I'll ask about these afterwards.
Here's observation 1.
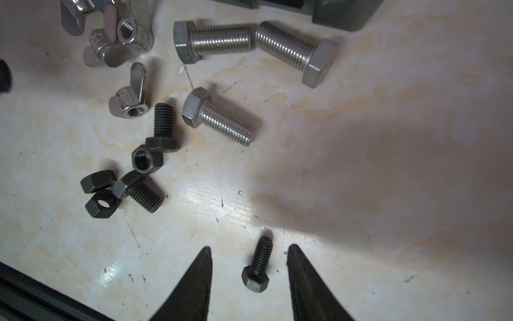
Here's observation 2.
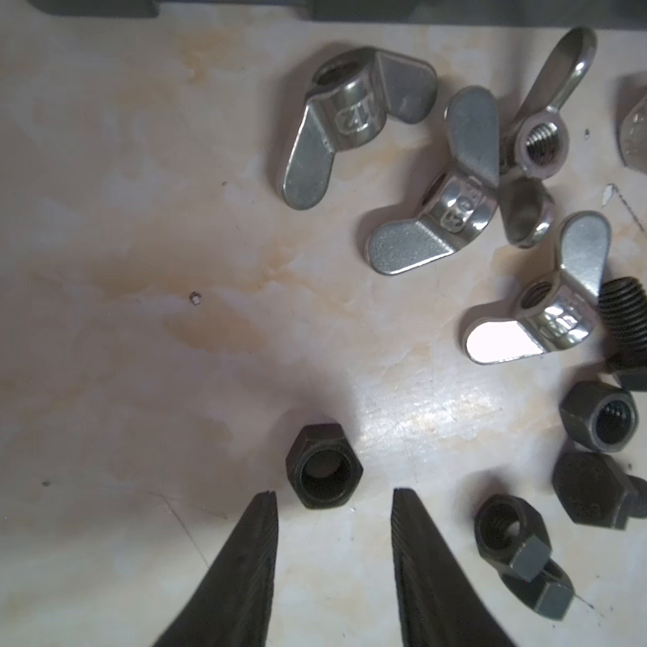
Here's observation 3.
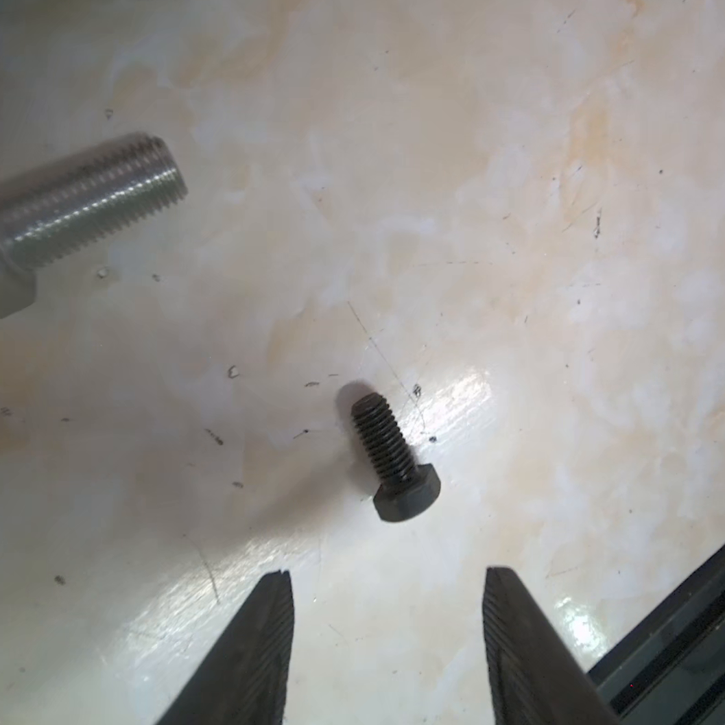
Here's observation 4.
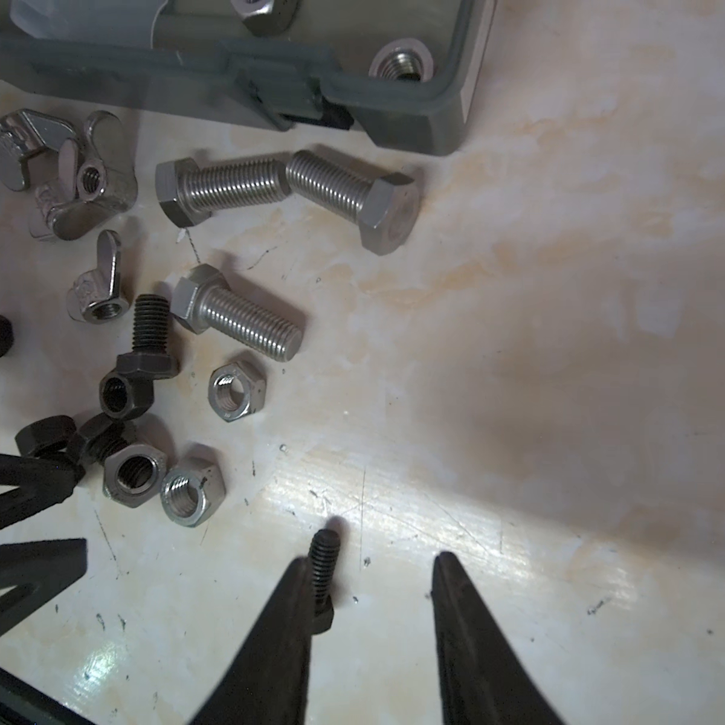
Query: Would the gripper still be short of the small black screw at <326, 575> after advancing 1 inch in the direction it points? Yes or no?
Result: Yes.
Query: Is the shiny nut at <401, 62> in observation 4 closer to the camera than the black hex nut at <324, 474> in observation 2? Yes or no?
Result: No.
